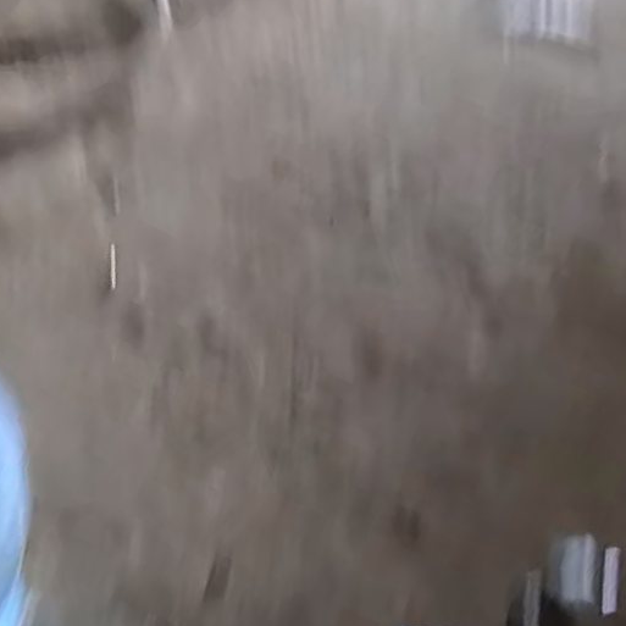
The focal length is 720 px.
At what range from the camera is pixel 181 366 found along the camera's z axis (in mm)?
717

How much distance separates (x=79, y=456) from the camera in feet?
2.029

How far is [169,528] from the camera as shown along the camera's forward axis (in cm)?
57.7

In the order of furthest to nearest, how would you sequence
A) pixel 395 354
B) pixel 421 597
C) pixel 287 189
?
pixel 287 189
pixel 395 354
pixel 421 597

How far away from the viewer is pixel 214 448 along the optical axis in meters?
0.632

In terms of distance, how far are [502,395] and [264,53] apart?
0.736 m

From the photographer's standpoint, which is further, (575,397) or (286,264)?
(286,264)

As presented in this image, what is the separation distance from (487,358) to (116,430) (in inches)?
13.96

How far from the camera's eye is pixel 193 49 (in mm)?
1162

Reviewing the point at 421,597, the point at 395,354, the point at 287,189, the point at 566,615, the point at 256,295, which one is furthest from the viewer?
the point at 287,189

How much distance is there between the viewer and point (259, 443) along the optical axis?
0.635 m

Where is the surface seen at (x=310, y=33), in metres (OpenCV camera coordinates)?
(-0.005, -0.439, 1.193)

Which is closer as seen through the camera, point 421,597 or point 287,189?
point 421,597

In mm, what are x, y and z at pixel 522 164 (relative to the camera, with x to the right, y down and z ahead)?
(254, -178, 904)

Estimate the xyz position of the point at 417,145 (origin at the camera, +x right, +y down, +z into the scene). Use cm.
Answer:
(13.6, -21.5, 97.1)

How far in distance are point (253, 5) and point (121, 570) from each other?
0.995 meters

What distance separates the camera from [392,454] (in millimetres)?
629

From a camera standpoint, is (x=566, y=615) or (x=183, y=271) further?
(x=183, y=271)

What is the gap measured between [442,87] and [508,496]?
0.685 meters

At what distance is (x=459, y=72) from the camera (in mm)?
1087

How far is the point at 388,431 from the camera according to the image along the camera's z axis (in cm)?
64.1

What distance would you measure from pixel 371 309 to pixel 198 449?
228 millimetres

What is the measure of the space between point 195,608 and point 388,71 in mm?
859
